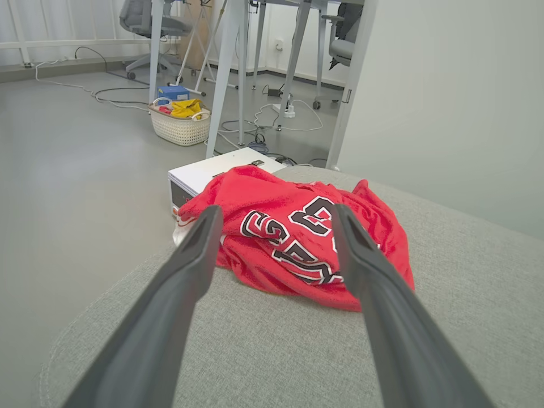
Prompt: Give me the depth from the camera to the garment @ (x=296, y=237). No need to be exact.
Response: about 10in

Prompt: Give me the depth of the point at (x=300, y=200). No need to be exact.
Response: about 12in

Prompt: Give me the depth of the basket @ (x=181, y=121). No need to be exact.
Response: about 50in

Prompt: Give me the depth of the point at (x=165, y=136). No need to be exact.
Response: about 53in

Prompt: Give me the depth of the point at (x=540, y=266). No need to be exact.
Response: about 13in

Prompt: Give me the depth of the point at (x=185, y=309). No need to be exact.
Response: about 3in

